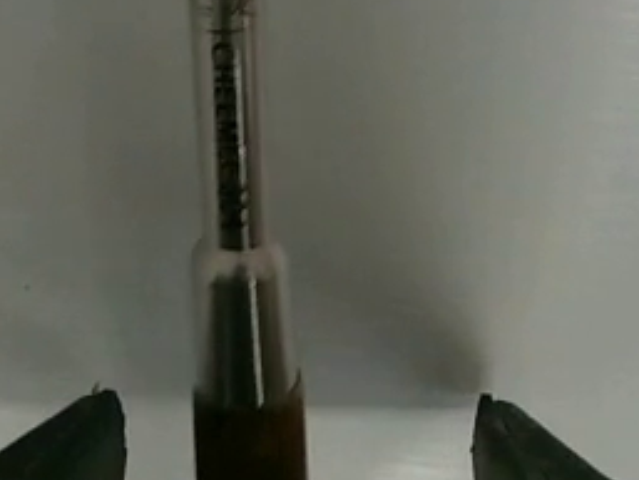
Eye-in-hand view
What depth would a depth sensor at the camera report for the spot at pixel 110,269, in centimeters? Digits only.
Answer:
13.3
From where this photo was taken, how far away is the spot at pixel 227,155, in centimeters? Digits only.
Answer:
11.1
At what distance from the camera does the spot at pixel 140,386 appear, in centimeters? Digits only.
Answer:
15.4
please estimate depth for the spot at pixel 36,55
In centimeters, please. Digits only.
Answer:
10.8
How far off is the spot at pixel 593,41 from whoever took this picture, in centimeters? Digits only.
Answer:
10.3
